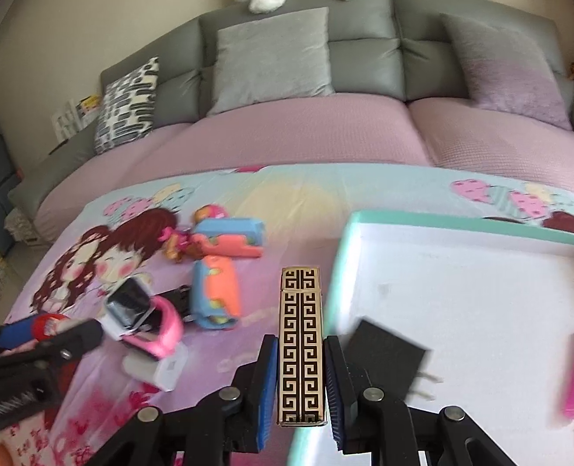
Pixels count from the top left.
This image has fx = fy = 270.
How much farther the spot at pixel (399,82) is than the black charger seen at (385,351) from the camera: 63.2 cm.
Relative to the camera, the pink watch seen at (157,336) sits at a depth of 17.0 cm.
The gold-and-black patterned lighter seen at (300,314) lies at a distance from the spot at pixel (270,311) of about 10.2 cm.
